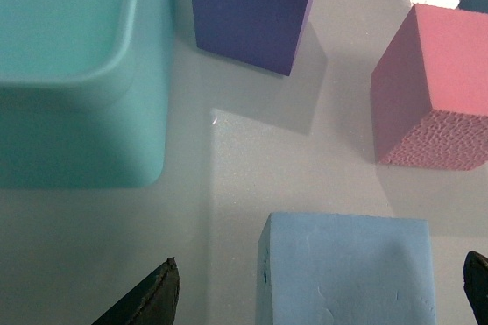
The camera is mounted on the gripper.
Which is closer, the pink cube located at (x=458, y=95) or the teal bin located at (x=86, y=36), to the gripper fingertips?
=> pink cube
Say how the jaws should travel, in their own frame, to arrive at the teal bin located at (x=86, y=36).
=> 125 mm left, 41 mm up, 147 mm forward
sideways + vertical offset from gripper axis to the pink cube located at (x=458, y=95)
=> 71 mm right, 25 mm up
